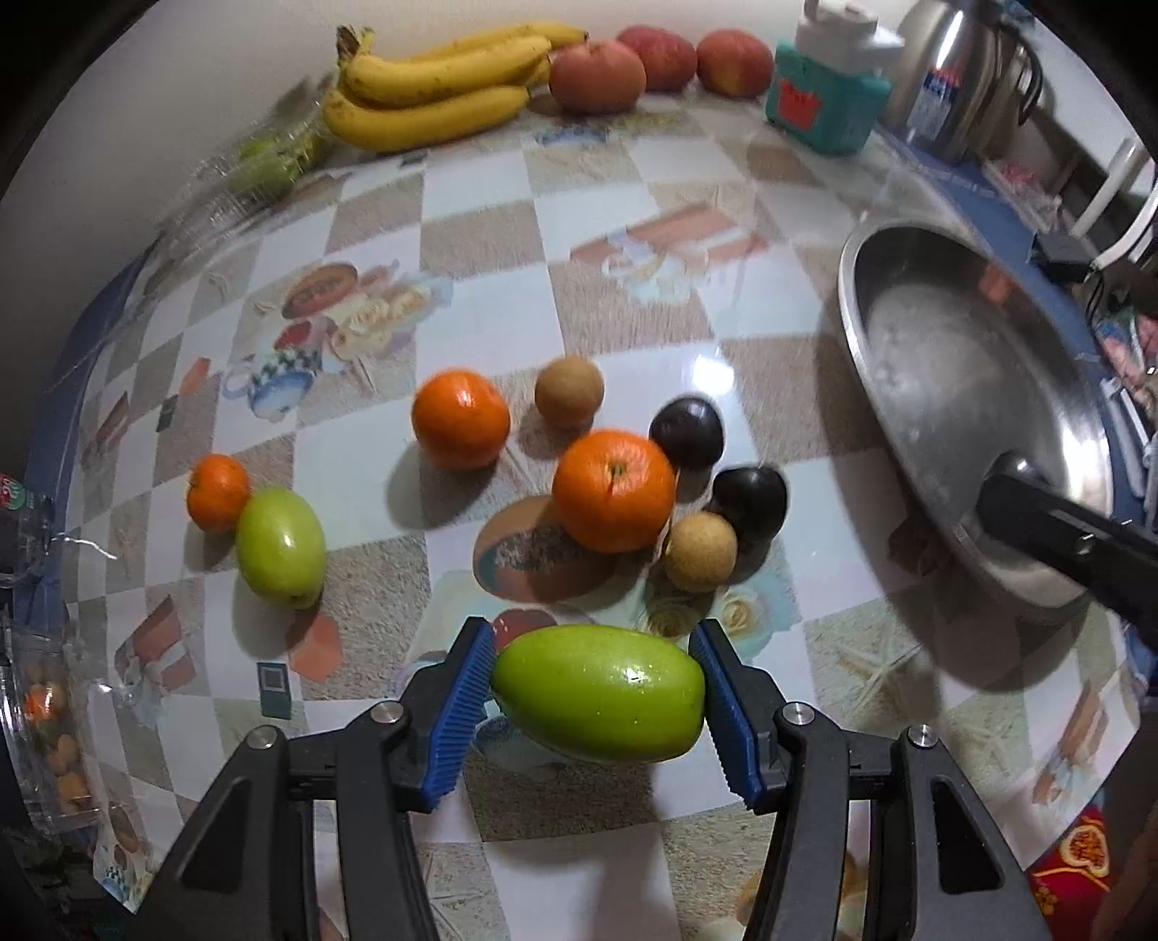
(1) If a caption for this image read 'the small tan fruit at column 701, row 543 is on the right, the orange at column 460, row 416 is on the left', would the caption contain an error?
Solution: no
(2) If the orange at column 460, row 416 is ranked as more distant from the camera than the green fruit at column 588, row 690, is that ranking wrong or correct?
Solution: correct
(3) Is this statement true or false: the small tan fruit at column 701, row 543 is not to the left of the orange at column 460, row 416?
Solution: true
